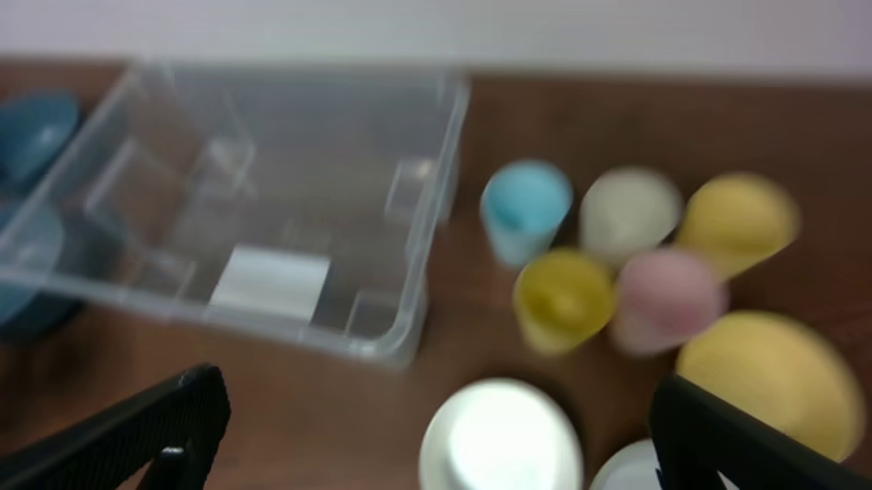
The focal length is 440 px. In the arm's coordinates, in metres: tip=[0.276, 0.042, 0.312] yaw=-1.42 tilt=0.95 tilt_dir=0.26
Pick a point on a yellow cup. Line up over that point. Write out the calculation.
Yellow cup: at (740, 226)
Where the gripper would land: (492, 470)
Gap right in the image ≈ 0.222 m
Gap up in the image ≈ 0.180 m
Image right, in the arm's axes = (cos(yaw), sin(yaw)) = (cos(-1.42), sin(-1.42)) = (0.150, -0.989)
Image up, in the arm's axes = (-sin(yaw), cos(yaw)) = (0.989, 0.150)
Move = gap right × image right + gap up × image up = 0.222 × (0.150, -0.989) + 0.180 × (0.989, 0.150) = (0.211, -0.193) m
Goal = tip + move = (0.276, 0.042) + (0.211, -0.193) = (0.487, -0.151) m
Length of the move = √(0.211² + (-0.193)²) = 0.286 m
Already lined up (within 0.02 m)? 0.286 ≥ 0.02, so no
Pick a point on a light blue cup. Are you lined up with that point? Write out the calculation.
Light blue cup: at (527, 191)
Where the gripper would land: (492, 470)
Gap right in the image ≈ 0.050 m
Gap up in the image ≈ 0.233 m
Image right, in the arm's axes = (cos(yaw), sin(yaw)) = (cos(-1.42), sin(-1.42)) = (0.150, -0.989)
Image up, in the arm's axes = (-sin(yaw), cos(yaw)) = (0.989, 0.150)
Move = gap right × image right + gap up × image up = 0.050 × (0.150, -0.989) + 0.233 × (0.989, 0.150) = (0.238, -0.014) m
Goal = tip + move = (0.276, 0.042) + (0.238, -0.014) = (0.514, 0.028) m
Length of the move = √(0.238² + (-0.014)²) = 0.238 m
Lined up (within 0.02 m)? 0.238 ≥ 0.02, so no
